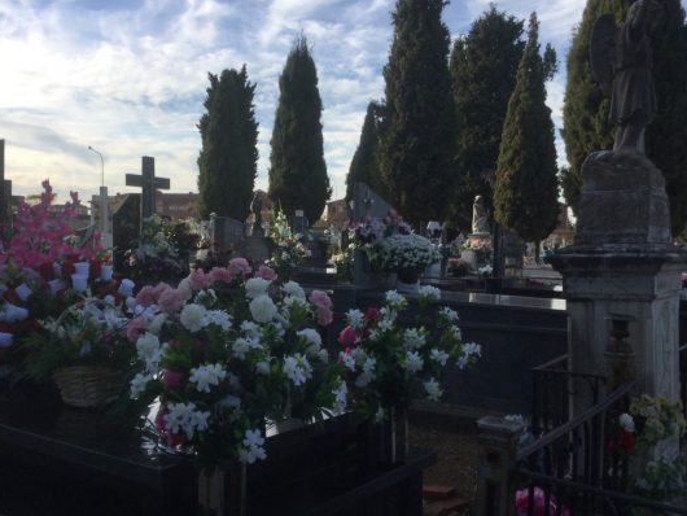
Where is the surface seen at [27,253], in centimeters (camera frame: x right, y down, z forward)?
(-199, -3, 414)

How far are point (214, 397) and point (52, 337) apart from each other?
1.55 meters

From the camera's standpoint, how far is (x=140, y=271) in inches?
399

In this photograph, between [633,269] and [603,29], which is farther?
[603,29]

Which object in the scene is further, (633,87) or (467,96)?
(467,96)

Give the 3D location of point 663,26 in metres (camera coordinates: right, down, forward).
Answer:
(7.89, -5.71, 16.80)

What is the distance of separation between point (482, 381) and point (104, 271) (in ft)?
14.4

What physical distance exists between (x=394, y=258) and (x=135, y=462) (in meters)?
6.76

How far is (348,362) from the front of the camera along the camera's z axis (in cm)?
290

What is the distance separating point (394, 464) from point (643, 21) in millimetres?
3561

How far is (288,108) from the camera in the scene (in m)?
36.9

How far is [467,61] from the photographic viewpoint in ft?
111

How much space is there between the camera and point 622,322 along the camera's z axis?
13.7 feet

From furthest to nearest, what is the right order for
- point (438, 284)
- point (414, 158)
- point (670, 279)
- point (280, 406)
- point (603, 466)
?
1. point (414, 158)
2. point (438, 284)
3. point (670, 279)
4. point (603, 466)
5. point (280, 406)

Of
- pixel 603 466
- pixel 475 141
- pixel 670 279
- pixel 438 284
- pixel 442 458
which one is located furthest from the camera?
pixel 475 141

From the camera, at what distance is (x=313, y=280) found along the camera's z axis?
39.3 feet

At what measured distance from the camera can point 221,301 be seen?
3.35m

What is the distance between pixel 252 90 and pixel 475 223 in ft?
56.4

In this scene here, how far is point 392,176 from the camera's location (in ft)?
85.3

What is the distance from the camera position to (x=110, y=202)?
19.2 m

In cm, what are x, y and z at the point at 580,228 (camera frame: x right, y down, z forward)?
(165, -20, 468)

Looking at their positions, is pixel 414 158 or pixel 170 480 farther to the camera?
pixel 414 158

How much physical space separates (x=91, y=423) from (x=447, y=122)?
23792 millimetres
